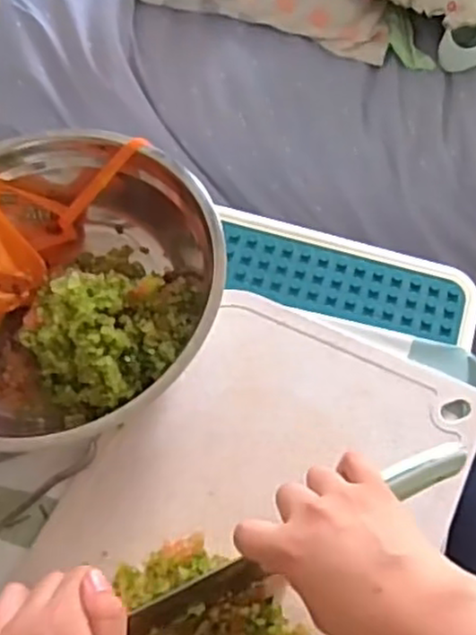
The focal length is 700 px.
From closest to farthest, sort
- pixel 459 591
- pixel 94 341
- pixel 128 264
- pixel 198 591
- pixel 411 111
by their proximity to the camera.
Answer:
pixel 459 591 → pixel 198 591 → pixel 94 341 → pixel 128 264 → pixel 411 111

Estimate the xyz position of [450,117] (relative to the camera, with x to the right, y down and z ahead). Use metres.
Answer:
(0.240, -0.226, 0.760)

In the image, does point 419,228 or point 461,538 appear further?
point 419,228

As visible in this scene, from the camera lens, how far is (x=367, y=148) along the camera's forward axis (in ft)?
2.545

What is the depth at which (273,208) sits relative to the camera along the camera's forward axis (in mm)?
846

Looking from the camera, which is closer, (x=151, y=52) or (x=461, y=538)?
(x=461, y=538)

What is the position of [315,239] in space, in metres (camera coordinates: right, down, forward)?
(0.067, -0.067, 0.599)

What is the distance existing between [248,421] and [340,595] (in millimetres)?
180

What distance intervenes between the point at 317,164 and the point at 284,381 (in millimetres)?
353

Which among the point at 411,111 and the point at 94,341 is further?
the point at 411,111

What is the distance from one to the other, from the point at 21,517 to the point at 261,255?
26.9 cm

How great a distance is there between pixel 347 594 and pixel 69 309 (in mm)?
286

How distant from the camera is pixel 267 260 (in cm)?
59.2

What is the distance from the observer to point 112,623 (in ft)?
1.312

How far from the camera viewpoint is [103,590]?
0.411 meters

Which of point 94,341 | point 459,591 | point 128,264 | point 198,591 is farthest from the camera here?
point 128,264

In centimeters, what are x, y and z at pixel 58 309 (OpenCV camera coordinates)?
(-13.2, -0.7, 53.6)

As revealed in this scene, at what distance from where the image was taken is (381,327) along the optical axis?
556mm

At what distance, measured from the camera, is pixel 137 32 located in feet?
2.616

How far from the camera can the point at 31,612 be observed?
15.98 inches

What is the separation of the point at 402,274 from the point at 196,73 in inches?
14.65

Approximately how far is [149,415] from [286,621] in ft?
0.566

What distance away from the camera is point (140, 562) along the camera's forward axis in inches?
19.28
